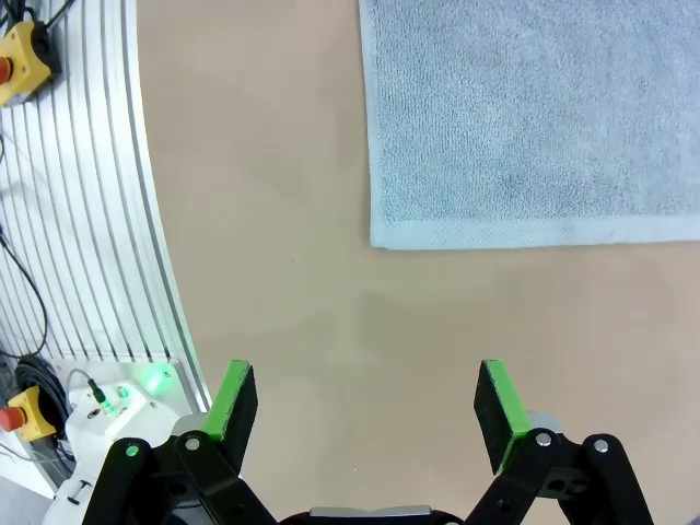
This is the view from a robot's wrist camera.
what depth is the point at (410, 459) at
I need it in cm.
28.6cm
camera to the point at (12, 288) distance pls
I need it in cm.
44.0cm
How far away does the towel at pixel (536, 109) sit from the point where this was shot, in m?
0.193m
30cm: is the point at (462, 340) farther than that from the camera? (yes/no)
no
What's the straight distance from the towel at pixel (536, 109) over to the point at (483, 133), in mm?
35mm
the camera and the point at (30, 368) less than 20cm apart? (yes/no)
no
